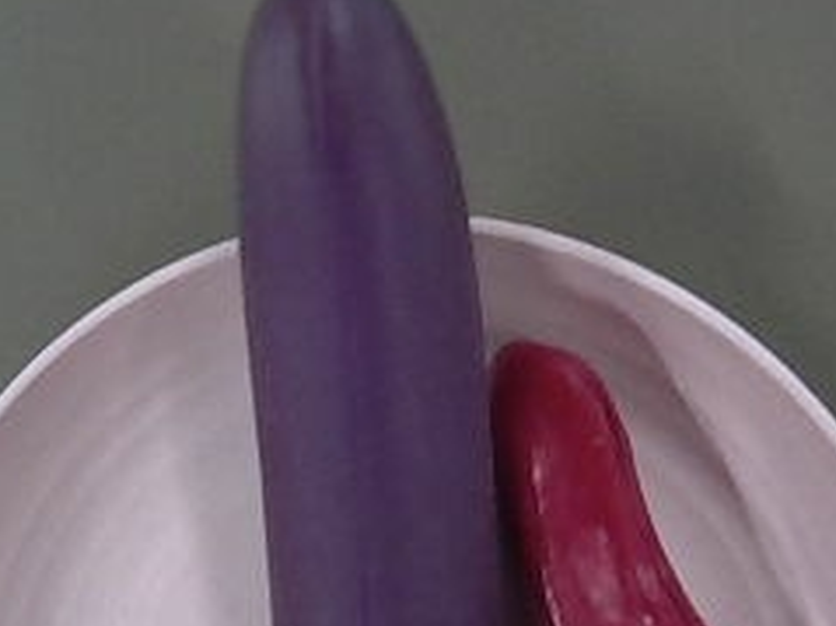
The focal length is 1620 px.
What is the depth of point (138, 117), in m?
0.36
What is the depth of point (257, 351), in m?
0.29
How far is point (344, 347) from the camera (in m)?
0.28
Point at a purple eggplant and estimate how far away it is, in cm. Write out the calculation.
Location: (369, 361)
Edge pixels: (275, 624), (498, 610)
Size in pixels = sqrt((498 - 275)^2 + (624 - 610)^2) = 223 px
Actual size ≈ 3.9 cm
Depth = focal length * actual size / size in pixels = 1620 * 3.9 / 223 = 28.3 cm
